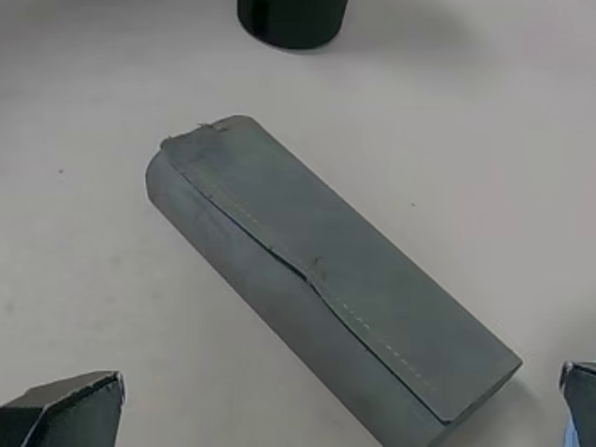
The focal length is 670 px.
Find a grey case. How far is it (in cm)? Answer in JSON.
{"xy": [388, 341], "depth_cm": 21.7}
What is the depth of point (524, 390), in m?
0.25
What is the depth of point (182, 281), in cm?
25.1
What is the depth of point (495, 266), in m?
0.28
